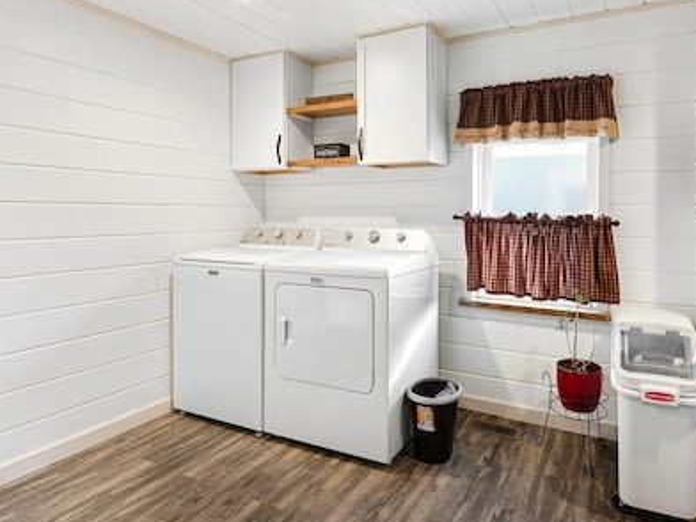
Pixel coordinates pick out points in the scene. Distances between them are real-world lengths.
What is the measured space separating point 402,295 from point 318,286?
45 centimetres

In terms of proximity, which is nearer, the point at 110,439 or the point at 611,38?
the point at 611,38

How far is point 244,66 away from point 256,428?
2.43 metres

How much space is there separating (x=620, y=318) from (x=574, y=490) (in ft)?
2.73

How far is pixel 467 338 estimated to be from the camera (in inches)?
117

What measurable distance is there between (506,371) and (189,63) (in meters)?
2.87

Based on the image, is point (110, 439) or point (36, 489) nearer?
point (36, 489)

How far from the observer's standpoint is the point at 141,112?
2.85 m

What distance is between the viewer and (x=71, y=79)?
2.51 metres

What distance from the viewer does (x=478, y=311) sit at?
2915mm

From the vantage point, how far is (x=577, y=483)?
2201 mm

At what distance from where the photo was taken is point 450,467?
2.41 m

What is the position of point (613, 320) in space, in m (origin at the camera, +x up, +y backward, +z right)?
(-0.30, -2.28, 1.38)

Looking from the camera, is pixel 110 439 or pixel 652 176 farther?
pixel 110 439

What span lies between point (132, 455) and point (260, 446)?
652 millimetres

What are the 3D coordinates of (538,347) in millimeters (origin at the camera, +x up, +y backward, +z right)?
(-508, -2732, 1163)

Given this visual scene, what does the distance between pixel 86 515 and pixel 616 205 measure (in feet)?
9.70

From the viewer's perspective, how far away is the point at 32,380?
251cm

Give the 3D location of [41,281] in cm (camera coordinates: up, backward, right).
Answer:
(-8, -249, -149)

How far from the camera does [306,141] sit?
11.1 ft

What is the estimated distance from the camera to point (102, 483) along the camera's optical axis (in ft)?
8.02
